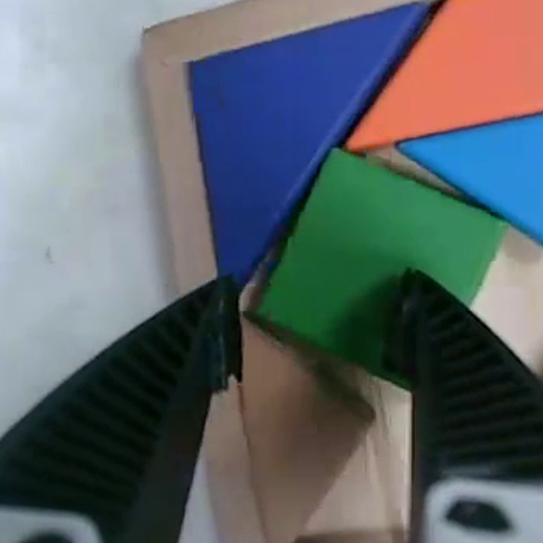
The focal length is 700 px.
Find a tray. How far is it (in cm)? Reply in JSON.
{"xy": [166, 149], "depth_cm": 15.8}
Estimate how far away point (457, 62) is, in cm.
14.3
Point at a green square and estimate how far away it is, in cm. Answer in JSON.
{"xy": [378, 251], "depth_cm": 14.4}
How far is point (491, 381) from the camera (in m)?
0.10
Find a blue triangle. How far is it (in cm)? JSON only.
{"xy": [282, 102], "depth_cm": 15.2}
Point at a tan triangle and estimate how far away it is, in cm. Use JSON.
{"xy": [299, 437], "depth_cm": 15.0}
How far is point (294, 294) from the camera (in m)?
0.15
